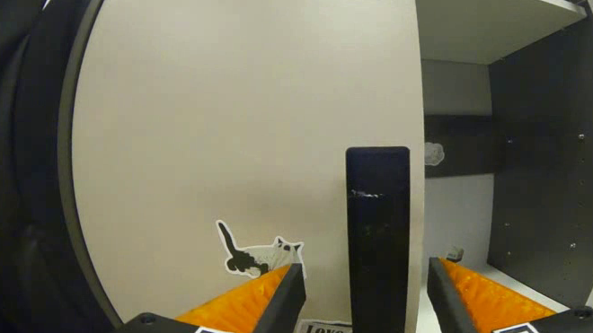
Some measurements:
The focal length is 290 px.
* **the spot at <380, 16> farther than the spot at <248, 320> by:** 2.1 in
* **measured depth of the spot at <493, 116>:** 16.8 in
* **the spot at <183, 19> distance from lens:** 6.5 in
* **straight-line distance the spot at <493, 116> to the spot at <232, 11>:** 19.1 in
* **estimated depth of the spot at <435, 321>:** 12.4 in
* **measured distance the spot at <380, 16> to the spot at <300, 209>:** 5.7 in
